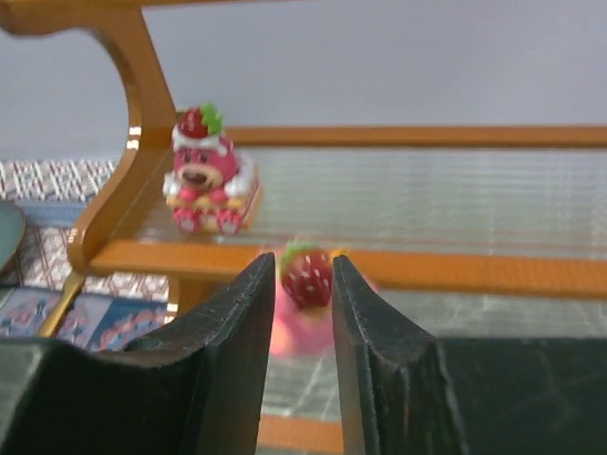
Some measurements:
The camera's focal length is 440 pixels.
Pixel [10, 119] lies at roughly 0.623 meters from the camera.
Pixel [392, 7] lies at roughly 0.437 meters from the camera.
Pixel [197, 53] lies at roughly 0.512 meters from the camera.
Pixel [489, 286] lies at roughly 0.218 meters from the camera.
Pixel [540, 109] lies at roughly 0.487 meters from the camera.
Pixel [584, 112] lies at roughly 0.479 meters from the camera.
